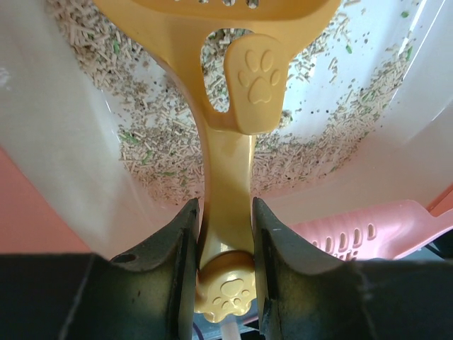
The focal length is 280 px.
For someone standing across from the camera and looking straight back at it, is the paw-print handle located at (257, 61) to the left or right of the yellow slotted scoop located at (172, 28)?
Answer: Left
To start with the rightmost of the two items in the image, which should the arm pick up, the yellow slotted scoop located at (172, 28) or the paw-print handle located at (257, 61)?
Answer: The paw-print handle
